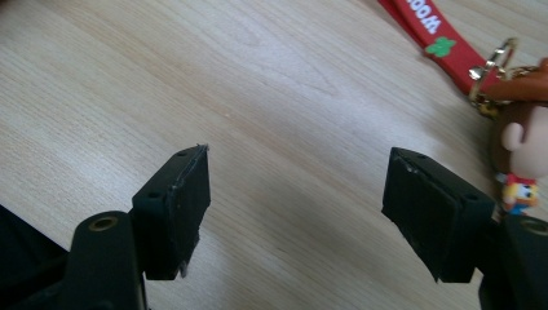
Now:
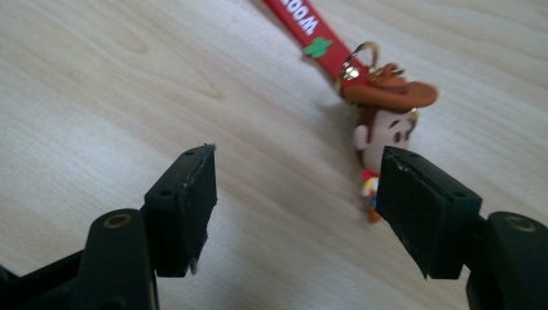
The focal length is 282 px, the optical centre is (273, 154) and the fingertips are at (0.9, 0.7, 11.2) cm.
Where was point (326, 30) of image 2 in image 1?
[450, 30]
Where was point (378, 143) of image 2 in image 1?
[533, 144]
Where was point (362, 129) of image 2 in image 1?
[516, 127]
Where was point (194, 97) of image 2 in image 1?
[308, 93]
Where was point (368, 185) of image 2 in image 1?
[513, 191]
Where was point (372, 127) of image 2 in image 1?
[528, 125]
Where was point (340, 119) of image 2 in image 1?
[462, 121]
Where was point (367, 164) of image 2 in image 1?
[514, 167]
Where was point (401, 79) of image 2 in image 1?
out of view
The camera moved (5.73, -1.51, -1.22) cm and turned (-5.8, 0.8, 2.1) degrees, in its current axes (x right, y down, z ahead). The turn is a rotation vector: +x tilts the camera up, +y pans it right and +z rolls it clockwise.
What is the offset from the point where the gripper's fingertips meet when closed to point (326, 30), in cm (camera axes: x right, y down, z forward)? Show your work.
In image 1: (450, 30)
Lens distortion: small
With the camera's turn undone = (450, 30) rotated by (5.8, -0.8, -2.1) degrees = (448, -11)
Disparity in x = 448 - 326 = 122 px
Pixels from centre = 448 - 273 = 175 px
Depth = (focal length × move right - pixels from centre × move ahead) / disparity = (282 × 5.73 - 175 × (-1.22)) / 122 = (1615.86 - (-213.5)) / 122 = 1829.36 / 122 = 15.0 cm
Right of the camera = (x - centre x) × depth / focal length = (326 - 273) × 15.0 / 282 = 2.8 cm
Down from the camera = (y - centre y) × depth / focal length = (30 - 154) × 15.0 / 282 = -6.6 cm
Offset = (right, down, depth) - fingertips = (2.8, -6.6, 15.0) - (0.9, 0.7, 11.2) = (1.9, -7.3, 3.8) cm
Between the fingers? no
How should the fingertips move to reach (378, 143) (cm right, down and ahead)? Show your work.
In image 1: (533, 144)
Lens distortion: small
With the camera's turn undone = (533, 144) rotated by (5.8, -0.8, -2.1) degrees = (527, 106)
Disparity in x = 527 - 378 = 149 px
Pixels from centre = 527 - 273 = 254 px
Depth = (focal length × move right - pixels from centre × move ahead) / disparity = (282 × 5.73 - 254 × (-1.22)) / 149 = (1615.86 - (-309.88)) / 149 = 1925.74 / 149 = 12.9 cm
Right of the camera = (x - centre x) × depth / focal length = (378 - 273) × 12.9 / 282 = 4.8 cm
Down from the camera = (y - centre y) × depth / focal length = (143 - 154) × 12.9 / 282 = -0.5 cm
Offset = (right, down, depth) - fingertips = (4.8, -0.5, 12.9) - (0.9, 0.7, 11.2) = (3.9, -1.2, 1.7) cm
Between the fingers? no
